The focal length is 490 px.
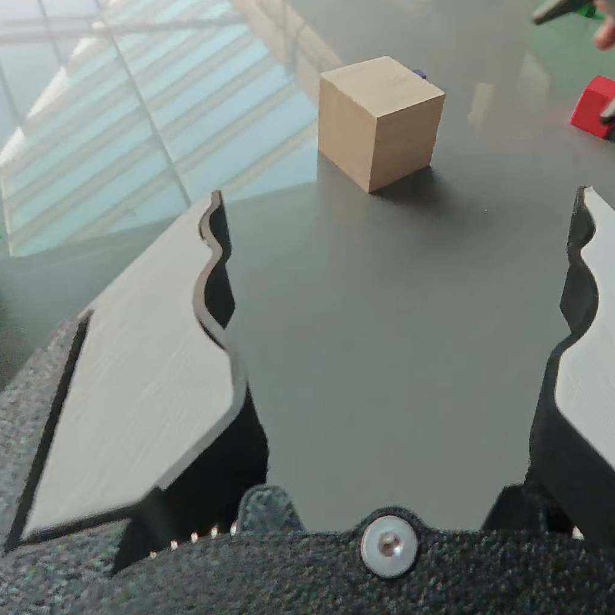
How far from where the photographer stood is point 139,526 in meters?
0.068

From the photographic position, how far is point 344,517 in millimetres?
176

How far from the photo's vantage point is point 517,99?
33.6 centimetres

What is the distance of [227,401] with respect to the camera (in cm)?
7.9

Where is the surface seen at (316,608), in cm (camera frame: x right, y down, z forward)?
(0.2, 2.8, 5.3)

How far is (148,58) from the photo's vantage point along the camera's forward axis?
0.354 meters

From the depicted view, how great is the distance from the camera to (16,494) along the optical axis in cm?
7.3

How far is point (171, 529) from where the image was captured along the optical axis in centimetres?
7.2

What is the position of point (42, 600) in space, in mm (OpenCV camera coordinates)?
(-26, 29, 63)

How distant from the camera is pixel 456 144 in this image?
0.302 metres

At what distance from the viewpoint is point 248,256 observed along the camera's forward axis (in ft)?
0.803
